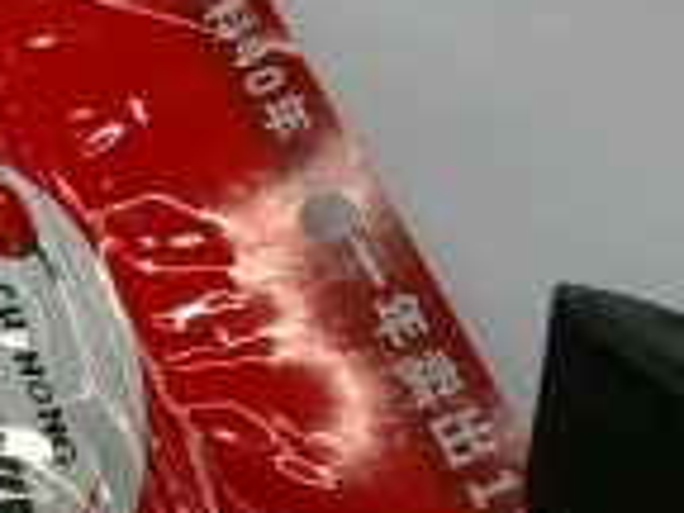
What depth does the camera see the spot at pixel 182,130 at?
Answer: 6.4 in
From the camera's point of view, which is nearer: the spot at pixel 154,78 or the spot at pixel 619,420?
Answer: The spot at pixel 619,420
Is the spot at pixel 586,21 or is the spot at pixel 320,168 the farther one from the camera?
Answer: The spot at pixel 586,21
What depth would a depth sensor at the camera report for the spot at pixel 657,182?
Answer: 7.8 in
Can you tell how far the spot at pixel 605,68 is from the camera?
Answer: 8.3 in
